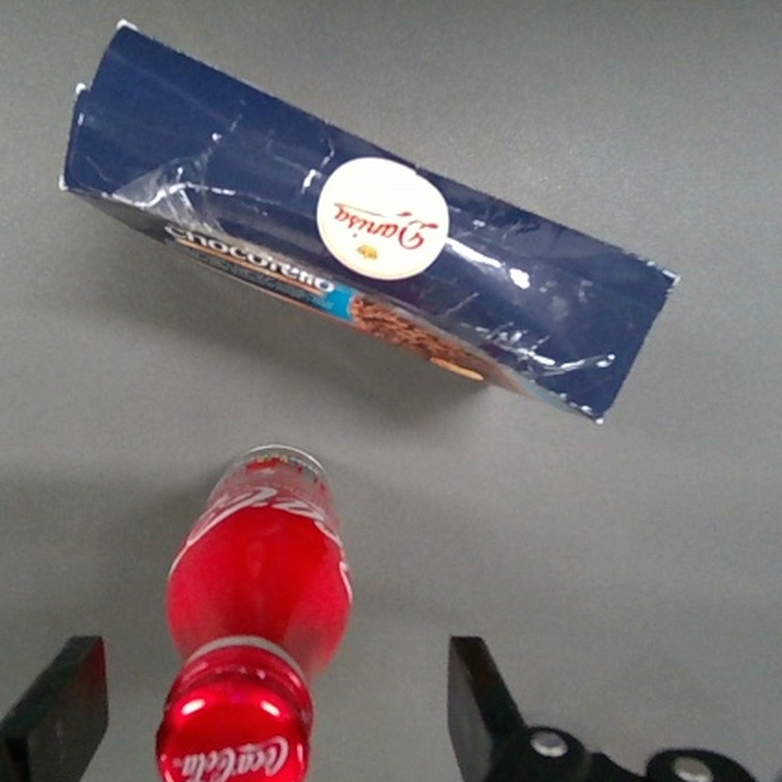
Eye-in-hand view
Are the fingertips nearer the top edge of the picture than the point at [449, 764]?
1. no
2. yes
2
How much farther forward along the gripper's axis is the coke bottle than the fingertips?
0.9 cm.
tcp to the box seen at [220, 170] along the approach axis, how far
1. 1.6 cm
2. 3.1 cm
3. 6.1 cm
2
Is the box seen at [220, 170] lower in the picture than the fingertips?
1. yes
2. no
2
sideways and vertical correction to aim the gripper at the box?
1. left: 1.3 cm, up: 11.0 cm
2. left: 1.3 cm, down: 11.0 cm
1
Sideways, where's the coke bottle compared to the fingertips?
Left: 0.3 cm.
